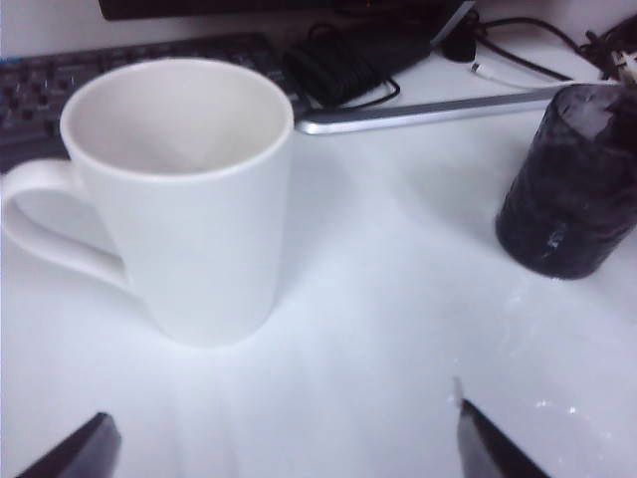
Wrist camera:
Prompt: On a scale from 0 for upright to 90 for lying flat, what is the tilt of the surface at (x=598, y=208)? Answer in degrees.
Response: 7

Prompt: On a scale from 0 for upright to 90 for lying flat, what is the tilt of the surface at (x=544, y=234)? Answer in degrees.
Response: 4

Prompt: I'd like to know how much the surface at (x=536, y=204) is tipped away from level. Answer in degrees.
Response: 81

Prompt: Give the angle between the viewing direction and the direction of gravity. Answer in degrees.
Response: 42

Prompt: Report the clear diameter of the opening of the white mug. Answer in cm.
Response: 7.8

